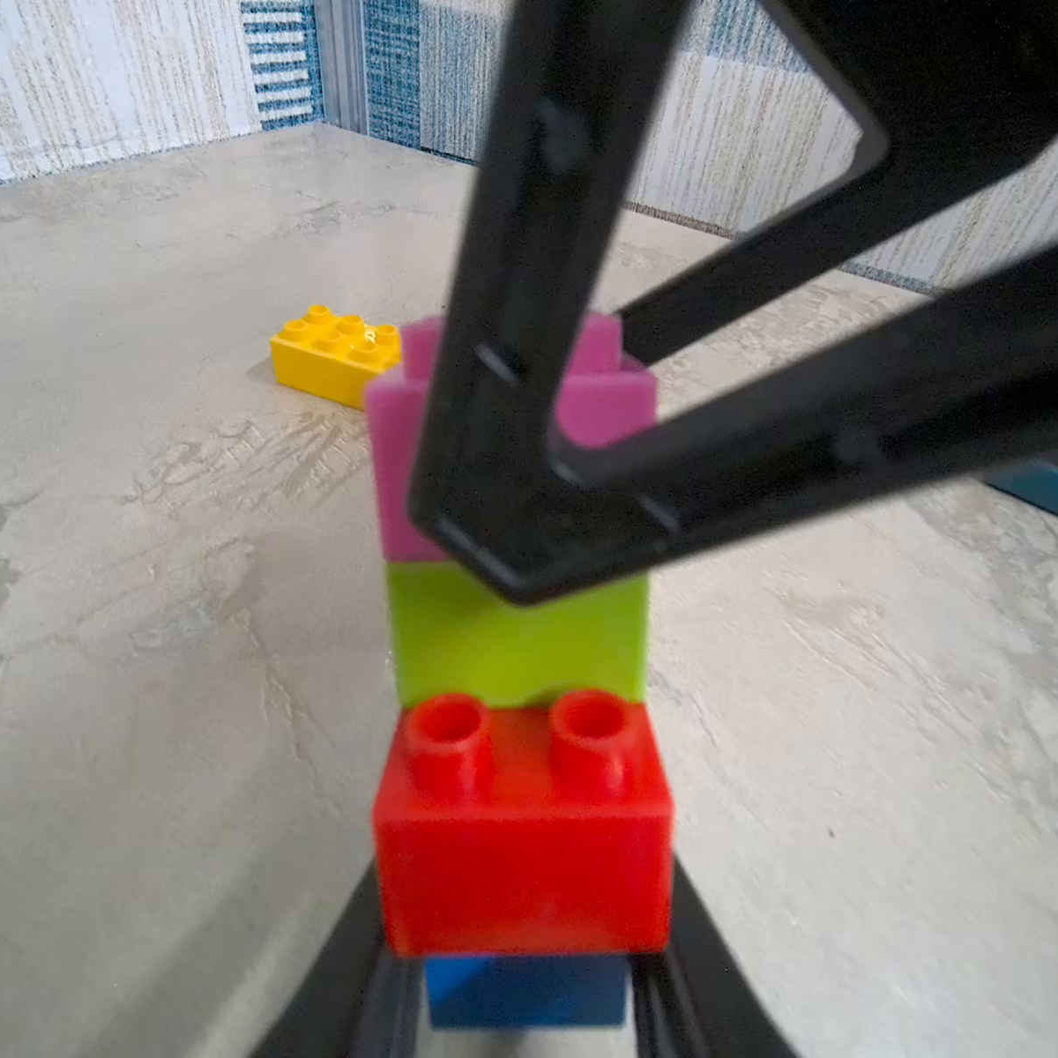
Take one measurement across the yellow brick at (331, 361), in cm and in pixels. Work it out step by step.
Physical size ~ 3.4 cm
Opposite edges: (321, 396), (345, 316)
Apparent size = sqrt((345 - 321)**2 + (396 - 316)**2) = 84 px
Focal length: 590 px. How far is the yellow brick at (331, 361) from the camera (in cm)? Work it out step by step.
Depth = focal length * physical size / apparent size = 590 * 3.4 / 84 = 23.9 cm
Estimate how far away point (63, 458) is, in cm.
19.7
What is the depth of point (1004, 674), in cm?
18.4
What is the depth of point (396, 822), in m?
0.062
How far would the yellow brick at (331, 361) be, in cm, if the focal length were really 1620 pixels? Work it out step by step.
Depth = focal length * physical size / apparent size = 1620 * 3.4 / 84 = 65.6 cm
